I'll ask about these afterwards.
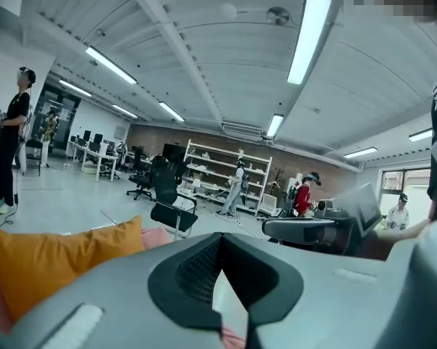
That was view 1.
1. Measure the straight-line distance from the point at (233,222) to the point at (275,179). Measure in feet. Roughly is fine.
approx. 7 ft
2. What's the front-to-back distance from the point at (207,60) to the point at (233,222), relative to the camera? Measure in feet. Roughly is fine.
approx. 4 ft
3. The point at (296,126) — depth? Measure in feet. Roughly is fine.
approx. 10 ft
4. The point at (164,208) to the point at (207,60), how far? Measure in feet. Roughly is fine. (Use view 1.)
approx. 8 ft
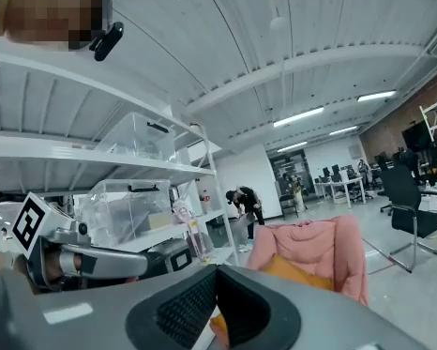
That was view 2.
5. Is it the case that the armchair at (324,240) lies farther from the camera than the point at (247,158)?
nope
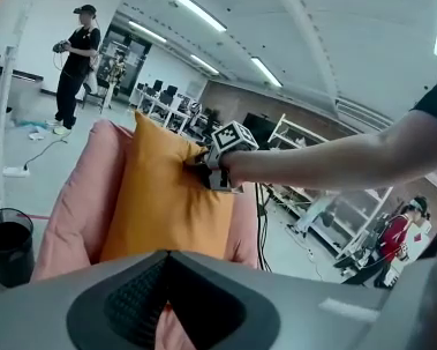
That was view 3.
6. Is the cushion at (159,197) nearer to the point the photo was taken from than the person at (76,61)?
yep
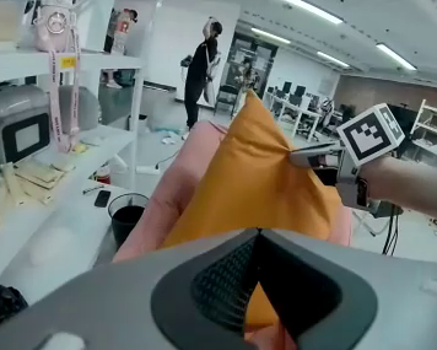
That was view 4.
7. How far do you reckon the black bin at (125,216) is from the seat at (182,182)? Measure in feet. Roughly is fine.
approx. 2 ft
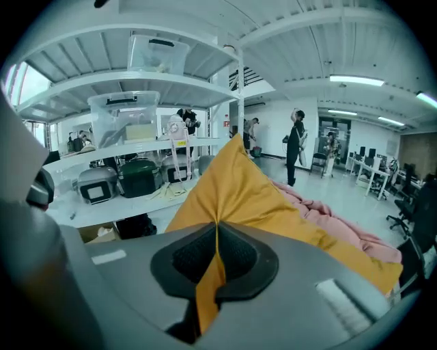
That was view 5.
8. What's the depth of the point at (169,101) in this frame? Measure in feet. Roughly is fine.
approx. 3 ft
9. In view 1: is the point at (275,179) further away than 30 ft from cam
nope
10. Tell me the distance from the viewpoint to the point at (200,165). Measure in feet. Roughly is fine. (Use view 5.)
approx. 4 ft
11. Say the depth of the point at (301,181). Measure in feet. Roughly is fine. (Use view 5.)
approx. 8 ft
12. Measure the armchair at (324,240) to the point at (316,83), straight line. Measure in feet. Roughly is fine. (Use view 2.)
approx. 11 ft
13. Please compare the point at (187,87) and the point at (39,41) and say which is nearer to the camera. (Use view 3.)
the point at (39,41)
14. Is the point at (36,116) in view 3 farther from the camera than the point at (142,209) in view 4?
yep
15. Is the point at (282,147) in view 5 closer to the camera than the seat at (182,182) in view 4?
nope
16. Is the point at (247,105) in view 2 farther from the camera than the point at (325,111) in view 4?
nope
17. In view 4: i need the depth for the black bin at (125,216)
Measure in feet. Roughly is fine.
approx. 3 ft
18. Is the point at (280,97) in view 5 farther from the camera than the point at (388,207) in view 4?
yep
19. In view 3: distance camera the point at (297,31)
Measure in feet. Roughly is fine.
approx. 8 ft
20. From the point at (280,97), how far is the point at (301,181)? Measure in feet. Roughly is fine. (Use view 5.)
approx. 11 ft
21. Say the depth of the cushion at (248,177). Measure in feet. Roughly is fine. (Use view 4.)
approx. 1 ft
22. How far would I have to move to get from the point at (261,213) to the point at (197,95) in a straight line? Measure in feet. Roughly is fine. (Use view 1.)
approx. 14 ft
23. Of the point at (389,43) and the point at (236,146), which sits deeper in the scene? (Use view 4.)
the point at (389,43)
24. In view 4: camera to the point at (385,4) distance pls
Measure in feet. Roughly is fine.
approx. 4 ft
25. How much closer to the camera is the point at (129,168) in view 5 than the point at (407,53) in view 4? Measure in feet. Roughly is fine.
5 ft
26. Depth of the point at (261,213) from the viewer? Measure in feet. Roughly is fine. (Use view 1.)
approx. 13 ft
